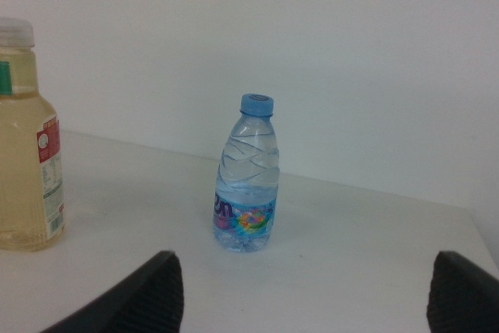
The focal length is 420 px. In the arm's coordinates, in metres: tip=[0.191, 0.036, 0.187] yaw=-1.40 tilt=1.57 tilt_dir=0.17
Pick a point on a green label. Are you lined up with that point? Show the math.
Green label: pixel (1, 66)
Going straight down, the gripper lands: below the image
Error right in the image: about -0.239 m
Error up in the image: about 0.241 m
Image right, in the arm's axes = (cos(yaw), sin(yaw)) = (cos(-1.40), sin(-1.40)) = (0.170, -0.985)
Image up, in the arm's axes = (-sin(yaw), cos(yaw)) = (0.985, 0.170)
Move = error right * image right + error up * image up = -0.239 * (0.170, -0.985) + 0.241 * (0.985, 0.170) = (0.197, 0.276) m
Goal = tip + move = (0.191, 0.036) + (0.197, 0.276) = (0.388, 0.312) m
Distance to move = sqrt(0.197^2 + 0.276^2) = 0.339 m
Lined up (within 0.02 m)? 0.339 >= 0.02, so no
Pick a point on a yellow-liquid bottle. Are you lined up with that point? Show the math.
Yellow-liquid bottle: pixel (27, 188)
Going straight down, the gripper lands: below the image
Error right in the image: about -0.227 m
Error up in the image: about 0.246 m
Image right, in the arm's axes = (cos(yaw), sin(yaw)) = (cos(-1.40), sin(-1.40)) = (0.170, -0.985)
Image up, in the arm's axes = (-sin(yaw), cos(yaw)) = (0.985, 0.170)
Move = error right * image right + error up * image up = -0.227 * (0.170, -0.985) + 0.246 * (0.985, 0.170) = (0.204, 0.265) m
Goal = tip + move = (0.191, 0.036) + (0.204, 0.265) = (0.395, 0.301) m
Distance to move = sqrt(0.204^2 + 0.265^2) = 0.334 m
Lined up (within 0.02 m)? 0.334 >= 0.02, so no
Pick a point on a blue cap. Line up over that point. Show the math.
Blue cap: pixel (257, 103)
Going straight down, the gripper lands: below the image
Error right in the image: about -0.035 m
Error up in the image: about 0.302 m
Image right, in the arm's axes = (cos(yaw), sin(yaw)) = (cos(-1.40), sin(-1.40)) = (0.170, -0.985)
Image up, in the arm's axes = (-sin(yaw), cos(yaw)) = (0.985, 0.170)
Move = error right * image right + error up * image up = -0.035 * (0.170, -0.985) + 0.302 * (0.985, 0.170) = (0.292, 0.086) m
Goal = tip + move = (0.191, 0.036) + (0.292, 0.086) = (0.483, 0.122) m
Distance to move = sqrt(0.292^2 + 0.086^2) = 0.304 m
Lined up before the move (within 0.02 m)? 0.304 >= 0.02, so no
